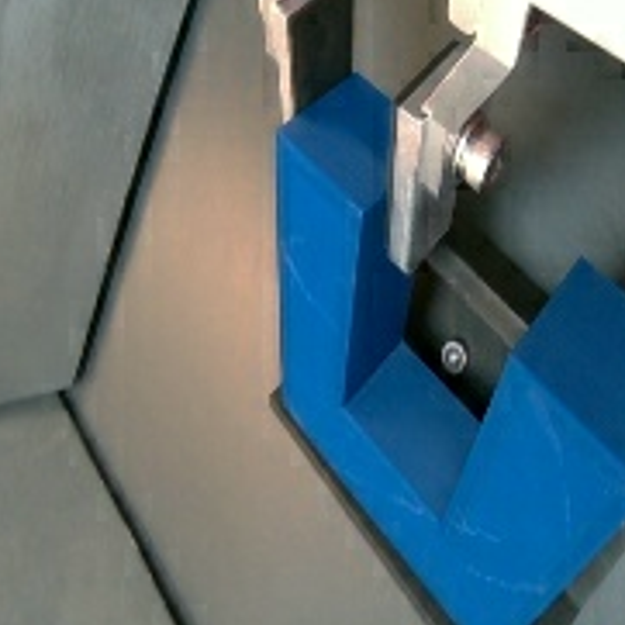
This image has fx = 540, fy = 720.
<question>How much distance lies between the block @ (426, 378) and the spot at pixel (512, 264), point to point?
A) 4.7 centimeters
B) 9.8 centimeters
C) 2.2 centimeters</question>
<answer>A</answer>
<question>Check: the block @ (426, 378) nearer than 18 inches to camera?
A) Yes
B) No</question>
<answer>A</answer>
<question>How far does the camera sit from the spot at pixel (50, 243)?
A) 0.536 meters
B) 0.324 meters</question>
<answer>B</answer>
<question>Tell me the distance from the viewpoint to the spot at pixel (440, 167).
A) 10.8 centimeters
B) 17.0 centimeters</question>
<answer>A</answer>
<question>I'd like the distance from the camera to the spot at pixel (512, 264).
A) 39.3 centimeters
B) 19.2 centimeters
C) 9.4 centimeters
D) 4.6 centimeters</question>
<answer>B</answer>
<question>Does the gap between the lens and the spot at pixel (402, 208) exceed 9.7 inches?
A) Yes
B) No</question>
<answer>B</answer>
